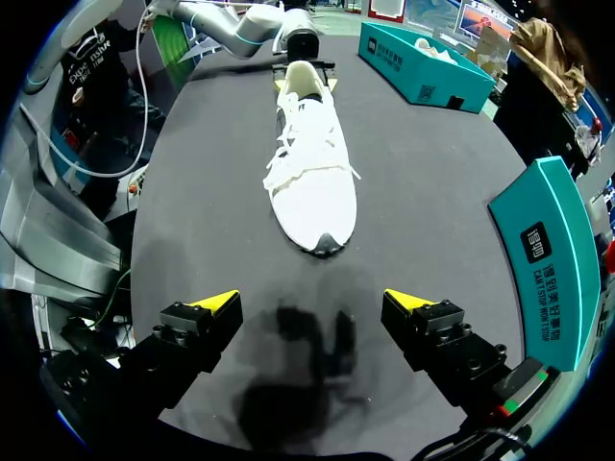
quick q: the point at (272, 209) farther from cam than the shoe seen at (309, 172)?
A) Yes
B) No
A
